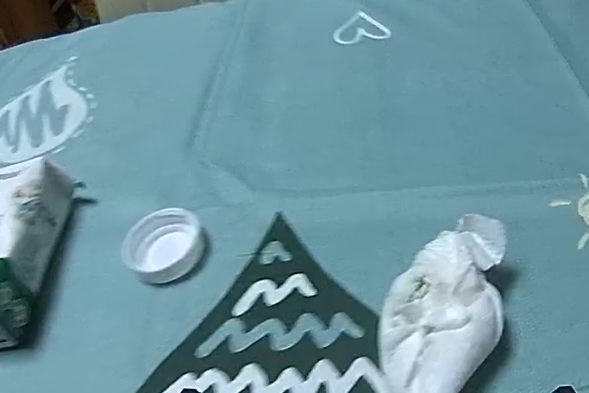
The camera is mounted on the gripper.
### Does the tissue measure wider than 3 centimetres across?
Yes

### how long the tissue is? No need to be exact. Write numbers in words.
Eight centimetres

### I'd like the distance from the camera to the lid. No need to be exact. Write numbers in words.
Twenty-four centimetres

